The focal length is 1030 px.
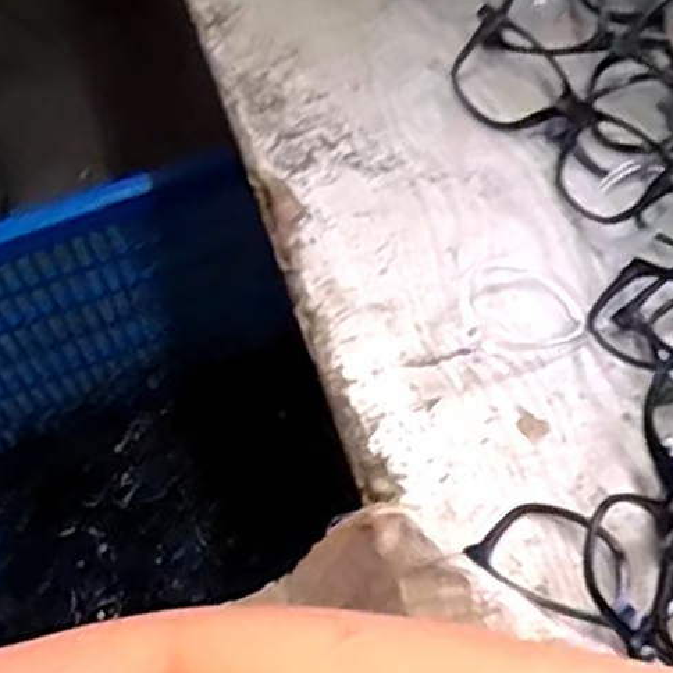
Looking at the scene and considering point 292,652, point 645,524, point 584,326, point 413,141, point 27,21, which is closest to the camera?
point 292,652

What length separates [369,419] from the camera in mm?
467

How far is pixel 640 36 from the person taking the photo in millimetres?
540

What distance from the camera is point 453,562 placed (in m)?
0.414

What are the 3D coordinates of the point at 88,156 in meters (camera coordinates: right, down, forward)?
(-0.330, -0.238, 1.378)

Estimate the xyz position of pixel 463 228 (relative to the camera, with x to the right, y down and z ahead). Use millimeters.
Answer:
(63, -53, 518)

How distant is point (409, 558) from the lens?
421mm

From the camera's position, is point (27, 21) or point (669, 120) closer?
point (669, 120)

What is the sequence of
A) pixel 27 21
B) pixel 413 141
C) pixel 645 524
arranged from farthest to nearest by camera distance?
1. pixel 27 21
2. pixel 413 141
3. pixel 645 524

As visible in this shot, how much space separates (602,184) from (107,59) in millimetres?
1003

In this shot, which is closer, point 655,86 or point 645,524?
point 645,524

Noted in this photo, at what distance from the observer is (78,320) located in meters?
1.064

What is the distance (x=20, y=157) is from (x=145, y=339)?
382 mm

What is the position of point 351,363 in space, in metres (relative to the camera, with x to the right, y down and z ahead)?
(0.007, 0.013, 0.480)

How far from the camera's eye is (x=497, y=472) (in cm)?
45.4

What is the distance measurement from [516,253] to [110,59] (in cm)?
100.9

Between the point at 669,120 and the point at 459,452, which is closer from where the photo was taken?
the point at 459,452

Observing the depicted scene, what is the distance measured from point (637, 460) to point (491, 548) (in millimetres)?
79

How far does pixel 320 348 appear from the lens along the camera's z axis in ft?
1.591

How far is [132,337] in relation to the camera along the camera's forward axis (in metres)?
1.121

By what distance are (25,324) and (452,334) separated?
0.656m

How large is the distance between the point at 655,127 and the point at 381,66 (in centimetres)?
14.7

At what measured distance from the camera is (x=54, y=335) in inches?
42.06
